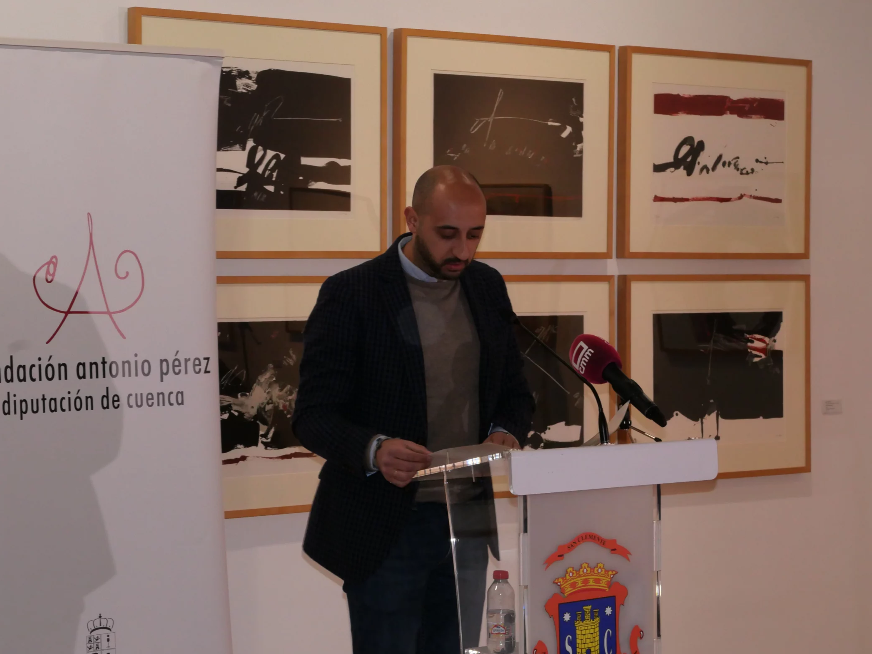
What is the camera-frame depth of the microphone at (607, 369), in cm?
470.0
